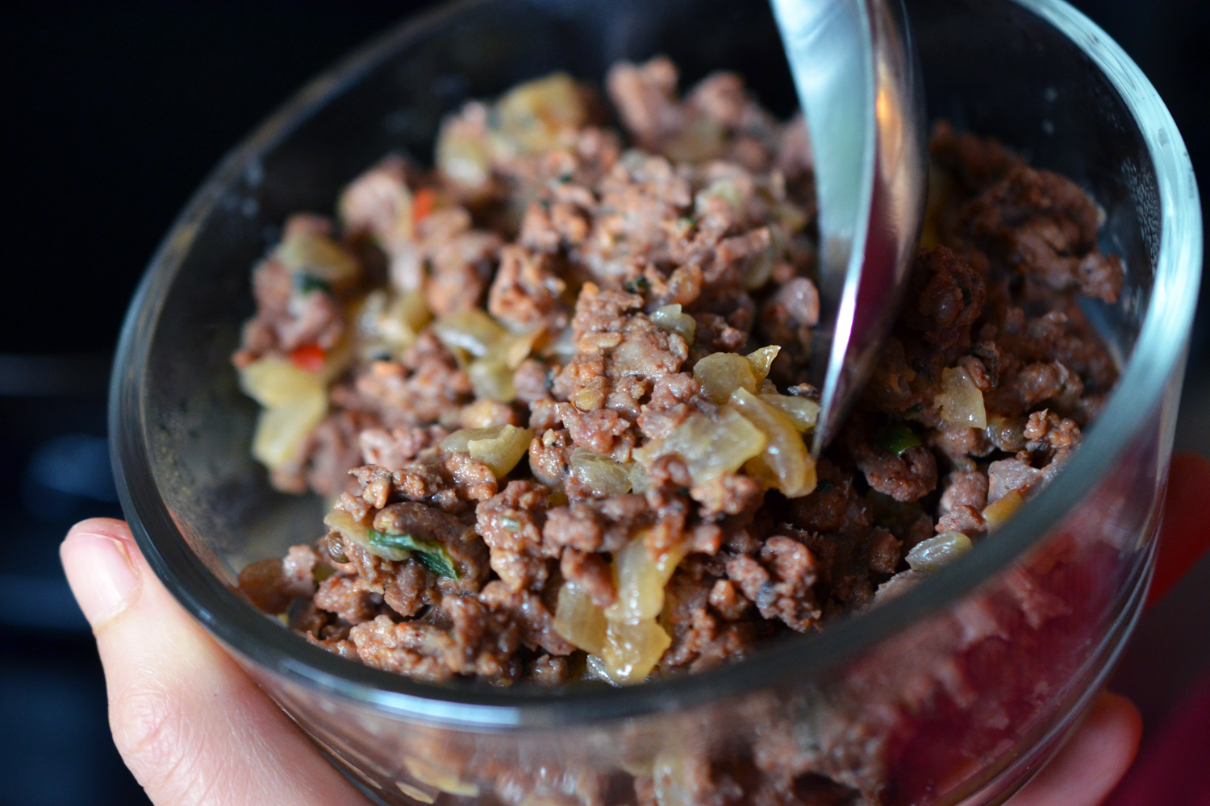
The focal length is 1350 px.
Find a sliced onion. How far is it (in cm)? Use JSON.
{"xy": [778, 447], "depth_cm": 16.3}
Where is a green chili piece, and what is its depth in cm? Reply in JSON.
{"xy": [419, 550], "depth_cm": 16.8}
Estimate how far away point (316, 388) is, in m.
0.229
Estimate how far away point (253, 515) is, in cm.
21.9
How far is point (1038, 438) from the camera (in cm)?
17.6
